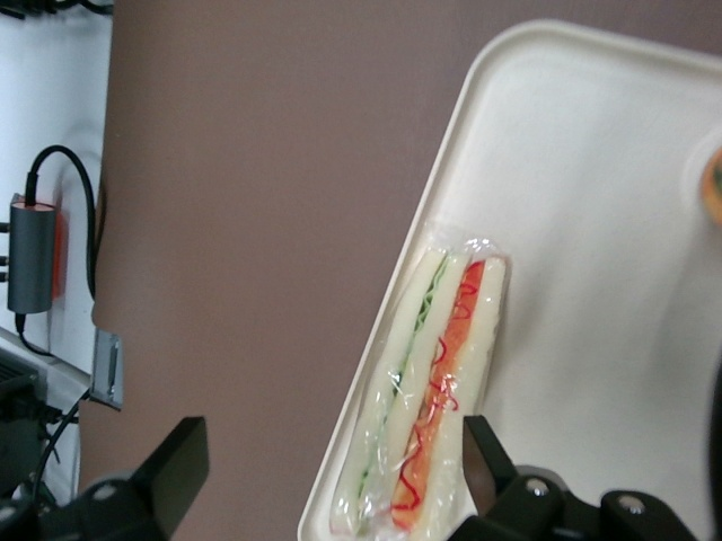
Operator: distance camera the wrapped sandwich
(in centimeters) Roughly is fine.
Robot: 23 cm.
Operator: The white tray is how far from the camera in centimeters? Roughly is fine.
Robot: 22 cm.
